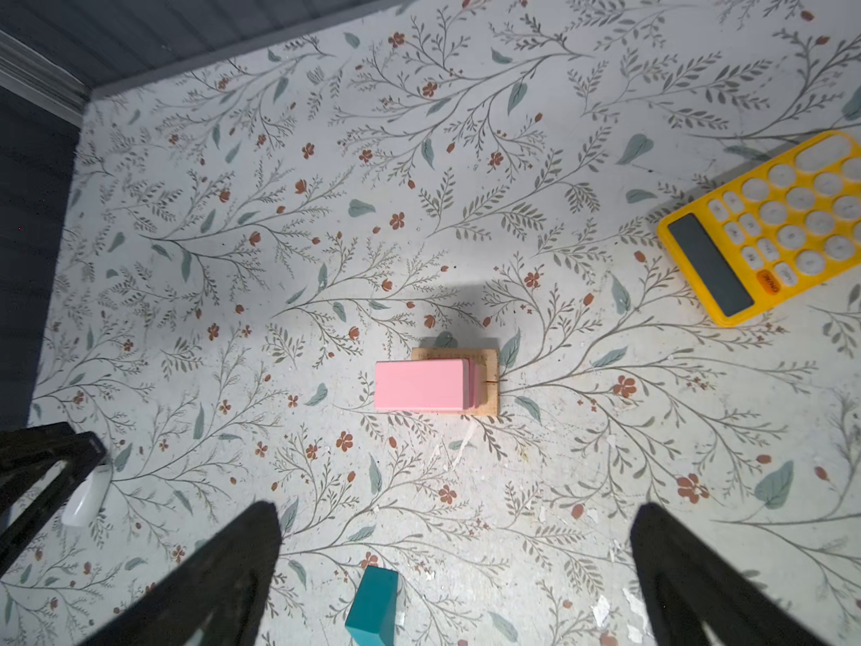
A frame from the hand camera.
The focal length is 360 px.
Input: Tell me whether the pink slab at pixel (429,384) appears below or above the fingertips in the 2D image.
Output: above
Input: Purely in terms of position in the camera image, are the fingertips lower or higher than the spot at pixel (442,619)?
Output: higher
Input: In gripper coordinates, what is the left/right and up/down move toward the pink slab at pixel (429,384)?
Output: 1.5 cm to the left, 4.9 cm down
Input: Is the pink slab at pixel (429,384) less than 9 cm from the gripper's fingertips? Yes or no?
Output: no
